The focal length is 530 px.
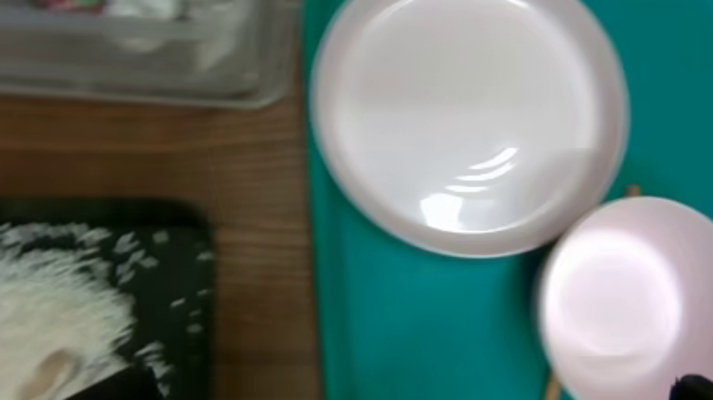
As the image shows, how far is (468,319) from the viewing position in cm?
30.2

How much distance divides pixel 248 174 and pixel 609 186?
22.1 cm

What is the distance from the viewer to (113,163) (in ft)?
1.038

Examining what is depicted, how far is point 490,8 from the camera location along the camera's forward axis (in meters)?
0.322

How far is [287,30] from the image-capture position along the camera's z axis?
0.325m

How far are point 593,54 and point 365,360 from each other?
0.229 m

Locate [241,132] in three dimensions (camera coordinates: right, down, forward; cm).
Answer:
(-6.6, -3.9, 32.1)

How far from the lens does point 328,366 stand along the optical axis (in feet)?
0.949

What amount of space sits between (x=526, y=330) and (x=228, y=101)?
8.66 inches

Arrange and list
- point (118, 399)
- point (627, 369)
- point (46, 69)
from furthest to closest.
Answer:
point (46, 69)
point (627, 369)
point (118, 399)

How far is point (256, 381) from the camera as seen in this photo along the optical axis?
0.980 ft

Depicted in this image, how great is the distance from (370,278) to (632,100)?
204mm

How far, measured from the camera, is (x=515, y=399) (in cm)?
29.6

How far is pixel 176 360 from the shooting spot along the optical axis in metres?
0.297

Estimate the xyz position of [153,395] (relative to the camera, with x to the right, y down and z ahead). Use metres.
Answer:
(-0.036, 0.035, 0.097)

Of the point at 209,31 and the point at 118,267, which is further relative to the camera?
the point at 118,267

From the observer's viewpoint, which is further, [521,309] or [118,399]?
[521,309]

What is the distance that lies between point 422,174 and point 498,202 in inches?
1.92

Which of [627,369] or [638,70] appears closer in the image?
[627,369]

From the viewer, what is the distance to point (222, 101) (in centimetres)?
31.7

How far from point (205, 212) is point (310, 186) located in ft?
0.198

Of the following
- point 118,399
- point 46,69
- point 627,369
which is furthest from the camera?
point 46,69

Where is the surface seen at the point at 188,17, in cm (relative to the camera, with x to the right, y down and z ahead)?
(-9.1, -10.0, 30.3)
